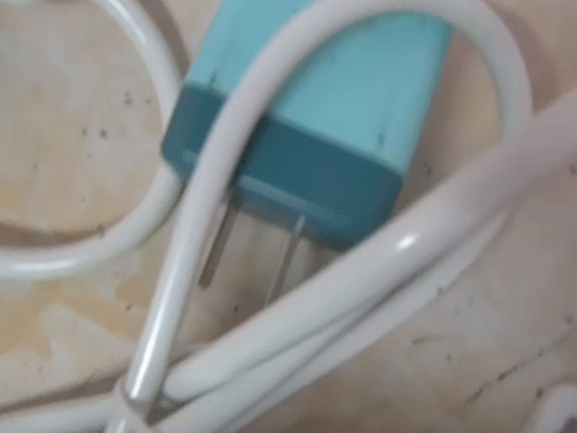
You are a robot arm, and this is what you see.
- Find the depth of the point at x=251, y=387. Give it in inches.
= 3.4
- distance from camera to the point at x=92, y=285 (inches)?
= 4.7
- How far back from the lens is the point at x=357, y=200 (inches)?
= 3.7
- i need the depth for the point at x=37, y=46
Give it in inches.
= 5.0
